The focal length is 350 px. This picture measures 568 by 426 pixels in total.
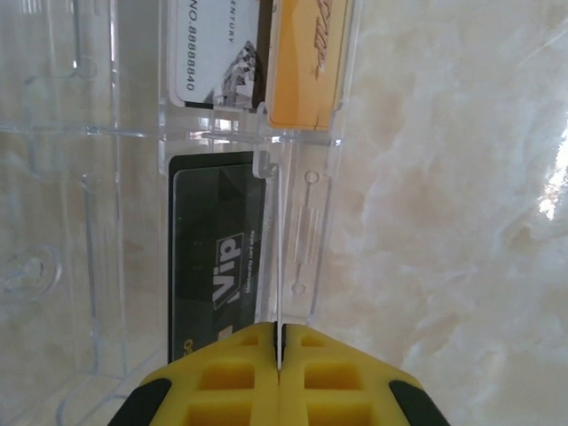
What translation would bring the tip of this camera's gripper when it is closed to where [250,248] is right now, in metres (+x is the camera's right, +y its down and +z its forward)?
(-0.012, -0.020, 0.053)

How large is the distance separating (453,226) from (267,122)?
0.356 ft

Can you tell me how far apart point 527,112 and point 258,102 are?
0.12 m

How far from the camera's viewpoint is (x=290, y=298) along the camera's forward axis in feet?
0.64

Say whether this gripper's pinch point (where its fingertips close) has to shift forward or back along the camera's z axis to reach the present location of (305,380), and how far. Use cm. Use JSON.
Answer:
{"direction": "back", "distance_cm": 2.4}

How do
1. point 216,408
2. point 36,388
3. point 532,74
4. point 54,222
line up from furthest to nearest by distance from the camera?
point 36,388, point 54,222, point 532,74, point 216,408

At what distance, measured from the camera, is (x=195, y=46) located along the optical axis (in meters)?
0.10

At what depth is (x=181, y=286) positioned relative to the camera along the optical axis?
0.398ft

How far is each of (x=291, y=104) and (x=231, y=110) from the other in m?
0.02

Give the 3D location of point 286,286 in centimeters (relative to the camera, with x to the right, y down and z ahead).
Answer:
(0.4, 3.9, 19.3)

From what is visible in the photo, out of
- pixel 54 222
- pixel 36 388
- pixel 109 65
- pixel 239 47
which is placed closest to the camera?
pixel 239 47

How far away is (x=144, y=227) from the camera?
19.7 cm

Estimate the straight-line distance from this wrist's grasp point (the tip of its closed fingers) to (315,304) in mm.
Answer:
102

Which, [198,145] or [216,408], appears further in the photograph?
[198,145]

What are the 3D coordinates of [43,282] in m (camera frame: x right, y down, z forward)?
(-0.148, 0.042, 0.218)

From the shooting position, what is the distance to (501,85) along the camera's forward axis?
152 millimetres

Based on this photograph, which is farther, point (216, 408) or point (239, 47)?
point (239, 47)

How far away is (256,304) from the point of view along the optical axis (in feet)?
0.52

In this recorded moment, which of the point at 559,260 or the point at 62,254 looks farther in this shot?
the point at 62,254

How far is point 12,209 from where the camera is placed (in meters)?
0.21

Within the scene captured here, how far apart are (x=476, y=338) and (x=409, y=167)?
0.10m

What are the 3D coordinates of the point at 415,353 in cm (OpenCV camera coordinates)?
(7.6, 7.6, 19.1)

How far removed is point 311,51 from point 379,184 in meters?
0.07

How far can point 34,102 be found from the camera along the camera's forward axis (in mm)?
188

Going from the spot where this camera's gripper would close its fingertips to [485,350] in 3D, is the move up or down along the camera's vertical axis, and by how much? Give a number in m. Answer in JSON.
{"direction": "down", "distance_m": 0.037}

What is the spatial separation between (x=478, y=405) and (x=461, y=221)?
0.11 metres

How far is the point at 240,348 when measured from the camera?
0.08 metres
